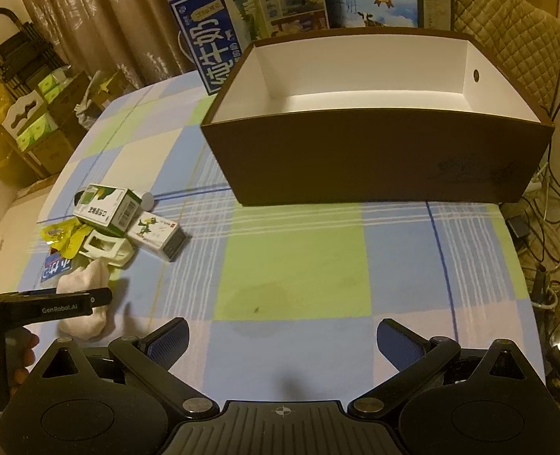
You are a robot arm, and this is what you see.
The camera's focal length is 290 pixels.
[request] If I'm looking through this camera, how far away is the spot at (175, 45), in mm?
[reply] Its depth is about 1315 mm.
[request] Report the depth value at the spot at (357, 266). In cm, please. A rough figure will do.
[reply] It's roughly 27 cm from the lens.
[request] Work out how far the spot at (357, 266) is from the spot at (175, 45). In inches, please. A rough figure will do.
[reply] I'd say 64 in.
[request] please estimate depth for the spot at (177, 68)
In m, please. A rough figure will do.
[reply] The camera is 1.47 m from the spot at (177, 68).
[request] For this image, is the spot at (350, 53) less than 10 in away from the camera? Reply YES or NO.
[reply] NO
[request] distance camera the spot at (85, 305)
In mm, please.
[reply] Approximately 220 mm.
